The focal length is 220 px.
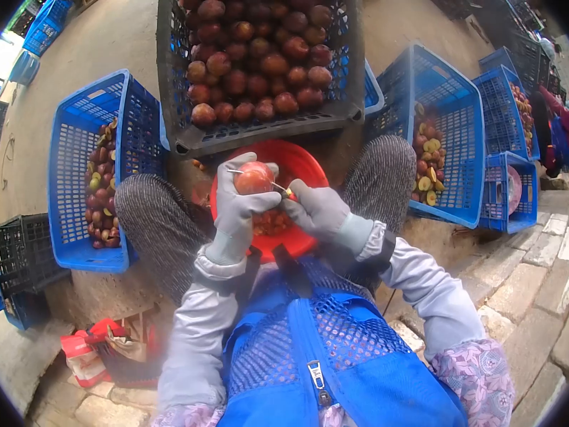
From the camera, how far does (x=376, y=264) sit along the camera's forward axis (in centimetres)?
36.8

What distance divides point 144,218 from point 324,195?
0.879ft

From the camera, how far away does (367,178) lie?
34.8 cm

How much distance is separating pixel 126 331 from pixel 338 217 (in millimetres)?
709

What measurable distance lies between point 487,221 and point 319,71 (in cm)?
96.7

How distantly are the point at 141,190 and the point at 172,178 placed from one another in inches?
19.42

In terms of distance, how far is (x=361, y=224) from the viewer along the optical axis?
0.997 ft

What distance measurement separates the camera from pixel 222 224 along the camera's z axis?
0.261 meters

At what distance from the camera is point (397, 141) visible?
12.54 inches

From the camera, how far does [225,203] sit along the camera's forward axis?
10.30 inches

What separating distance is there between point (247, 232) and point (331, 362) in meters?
0.175

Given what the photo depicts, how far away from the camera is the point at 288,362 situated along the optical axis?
0.153 meters

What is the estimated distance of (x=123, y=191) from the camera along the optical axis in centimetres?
26.6

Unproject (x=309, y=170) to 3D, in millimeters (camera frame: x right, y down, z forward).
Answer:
(61, -104, 519)

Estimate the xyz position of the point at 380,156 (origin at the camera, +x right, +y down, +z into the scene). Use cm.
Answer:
(15.9, -9.4, 32.8)

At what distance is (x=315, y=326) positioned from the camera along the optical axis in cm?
17.7

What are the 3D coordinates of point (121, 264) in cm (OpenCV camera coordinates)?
(-41.2, 13.0, 42.5)
